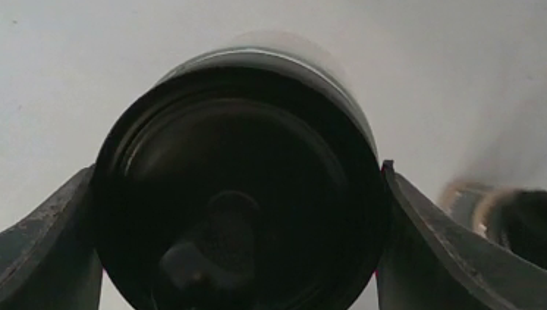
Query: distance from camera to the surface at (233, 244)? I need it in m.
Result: 0.11m
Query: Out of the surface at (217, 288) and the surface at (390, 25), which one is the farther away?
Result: the surface at (390, 25)
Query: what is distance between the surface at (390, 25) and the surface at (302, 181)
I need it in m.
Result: 0.31m
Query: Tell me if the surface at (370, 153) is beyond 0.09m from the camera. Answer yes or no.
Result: yes
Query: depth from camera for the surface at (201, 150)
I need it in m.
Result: 0.12m
